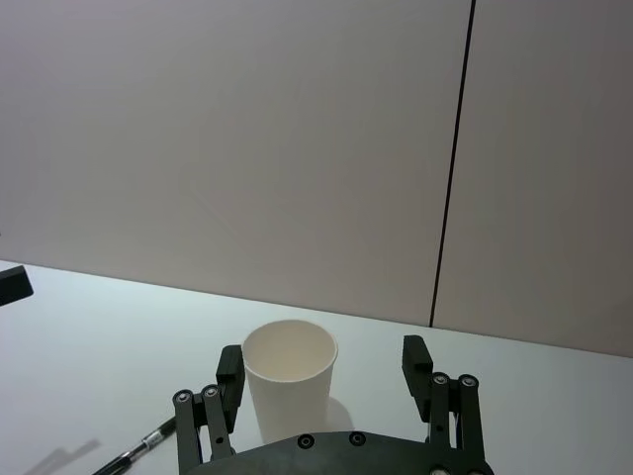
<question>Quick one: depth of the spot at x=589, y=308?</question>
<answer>around 48.8 cm</answer>
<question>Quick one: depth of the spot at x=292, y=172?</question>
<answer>around 53.0 cm</answer>
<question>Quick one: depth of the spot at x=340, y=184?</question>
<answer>around 51.7 cm</answer>
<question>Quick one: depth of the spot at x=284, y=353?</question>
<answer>around 39.7 cm</answer>
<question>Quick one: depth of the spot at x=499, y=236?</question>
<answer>around 48.4 cm</answer>
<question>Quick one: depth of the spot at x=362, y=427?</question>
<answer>around 41.2 cm</answer>
